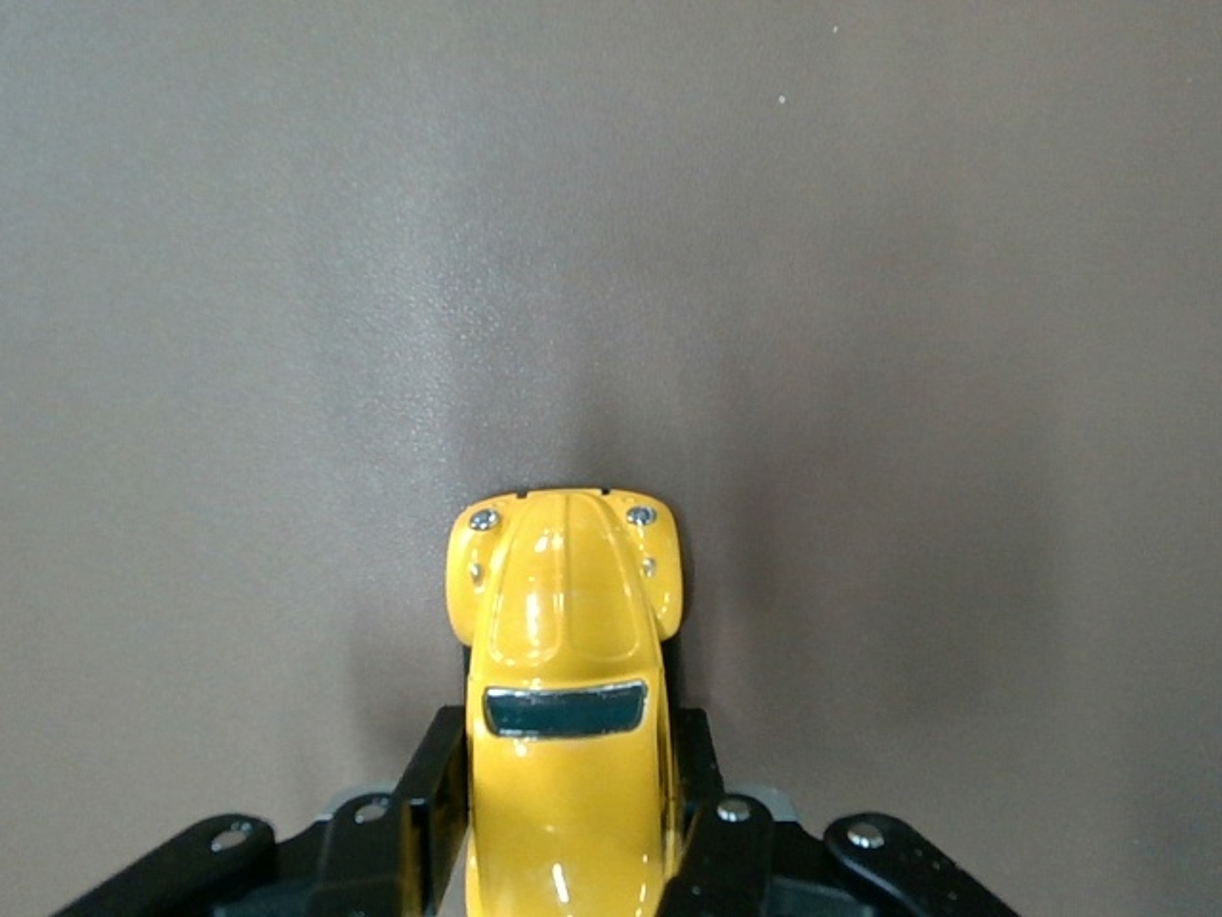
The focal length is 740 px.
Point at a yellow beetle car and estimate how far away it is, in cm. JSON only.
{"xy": [562, 577], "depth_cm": 13.7}
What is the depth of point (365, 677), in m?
0.16
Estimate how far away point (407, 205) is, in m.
0.16
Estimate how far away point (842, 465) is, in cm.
16.0
